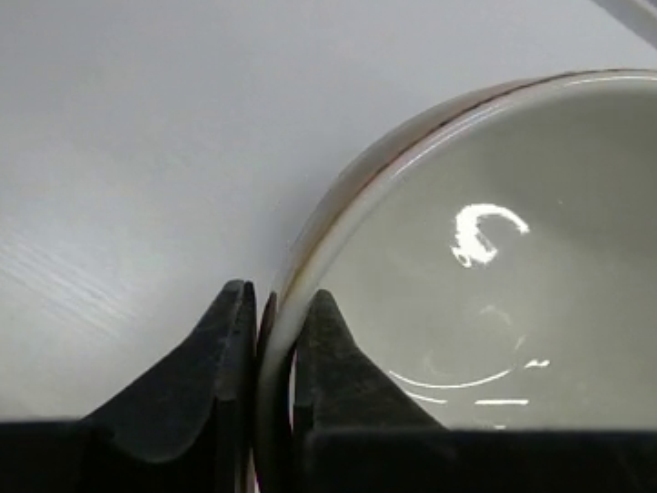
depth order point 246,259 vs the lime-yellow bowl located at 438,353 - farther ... Lime-yellow bowl not visible.
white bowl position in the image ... 585,248
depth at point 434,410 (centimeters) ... 17.4
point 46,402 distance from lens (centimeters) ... 39.1
